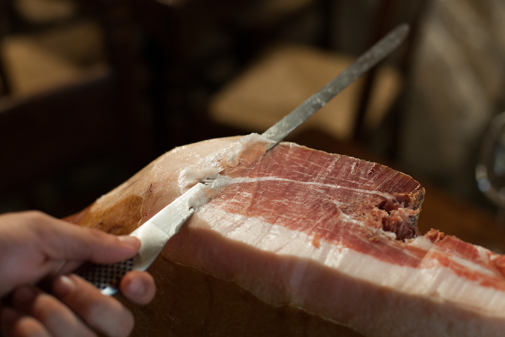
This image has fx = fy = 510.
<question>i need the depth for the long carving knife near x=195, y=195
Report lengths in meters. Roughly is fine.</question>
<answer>Depth: 0.39 m.</answer>
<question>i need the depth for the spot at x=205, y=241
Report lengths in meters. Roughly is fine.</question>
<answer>Depth: 0.38 m.</answer>
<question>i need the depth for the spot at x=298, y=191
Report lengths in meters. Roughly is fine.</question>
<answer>Depth: 0.40 m.</answer>
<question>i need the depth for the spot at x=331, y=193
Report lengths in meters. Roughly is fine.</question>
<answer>Depth: 0.40 m.</answer>
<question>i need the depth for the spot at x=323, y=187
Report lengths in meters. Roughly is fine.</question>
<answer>Depth: 0.40 m.</answer>
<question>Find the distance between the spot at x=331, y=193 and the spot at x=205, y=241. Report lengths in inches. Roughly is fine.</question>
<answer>Approximately 4 in.</answer>
